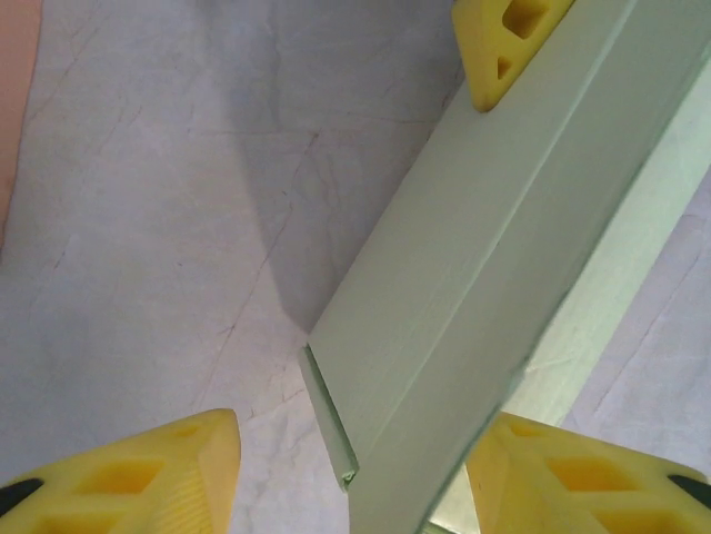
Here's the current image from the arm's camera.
**Estimate the distance from the camera to pixel (369, 126). Give it in cm. Number only.**
21

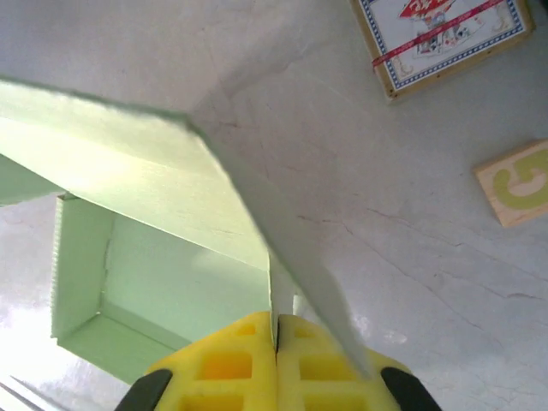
**Estimate the distance from the camera to pixel (120, 269). Give it in cm. Number only.**
24

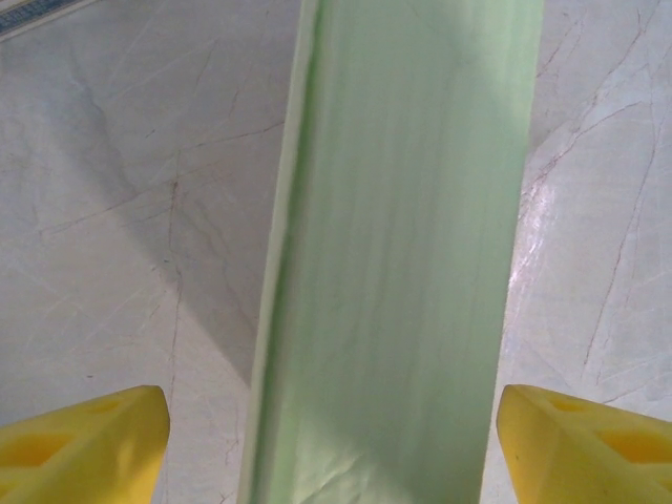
**Estimate the distance from the camera to pixel (138, 103). Give it in cm. Number only.**
17

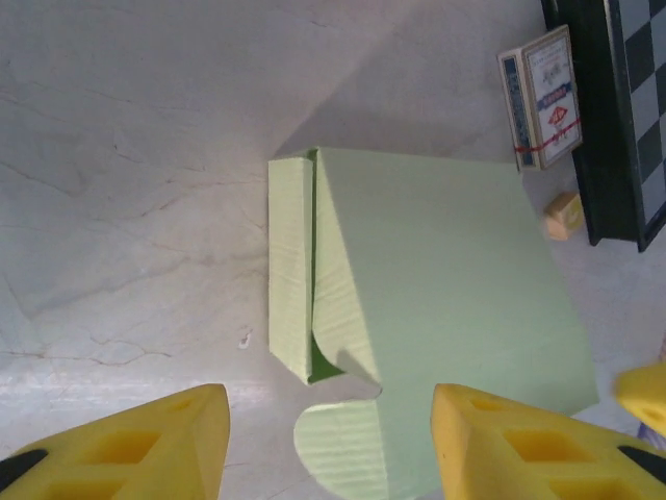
**Estimate the distance from the camera to pixel (446, 324). Give it in cm. Number only.**
18

